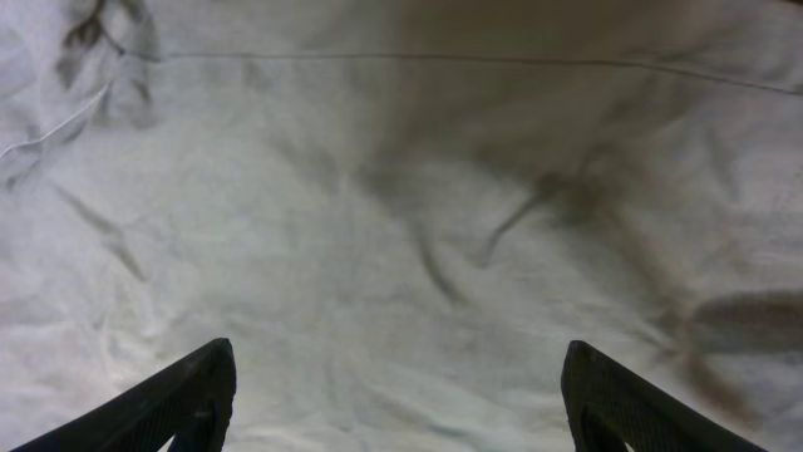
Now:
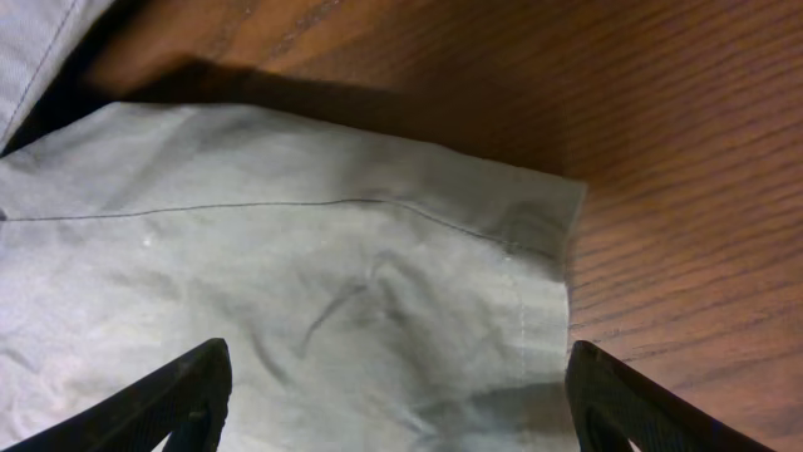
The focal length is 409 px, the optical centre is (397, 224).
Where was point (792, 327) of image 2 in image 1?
out of view
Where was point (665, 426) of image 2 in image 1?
on the gripper
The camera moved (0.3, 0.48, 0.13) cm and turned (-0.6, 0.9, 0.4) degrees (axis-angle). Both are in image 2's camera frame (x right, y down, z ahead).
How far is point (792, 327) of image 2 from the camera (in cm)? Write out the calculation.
Same point in image 1: out of view, so can't triangulate
Estimated depth: about 13.2 cm
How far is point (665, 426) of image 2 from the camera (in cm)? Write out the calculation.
Same point in image 1: it moves with the camera, so can't triangulate
Estimated depth: about 6.3 cm
